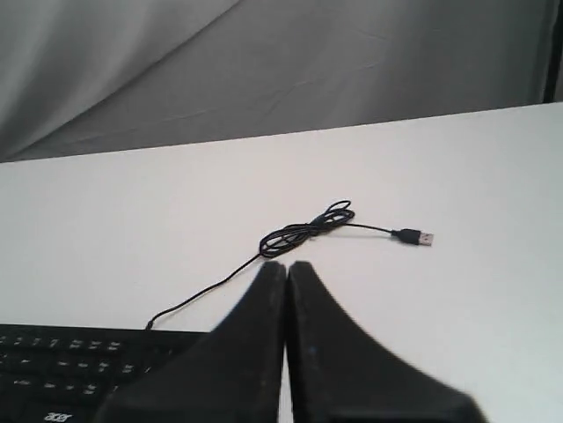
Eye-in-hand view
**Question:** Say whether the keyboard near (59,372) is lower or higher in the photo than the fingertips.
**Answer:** Lower

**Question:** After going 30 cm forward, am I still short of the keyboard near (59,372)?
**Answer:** No

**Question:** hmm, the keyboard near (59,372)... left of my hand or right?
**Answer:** Left

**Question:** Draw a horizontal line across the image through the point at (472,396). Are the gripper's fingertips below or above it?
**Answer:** Above

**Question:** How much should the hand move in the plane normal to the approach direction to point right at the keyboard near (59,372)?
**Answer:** Left: 18.4 cm, down: 19.3 cm

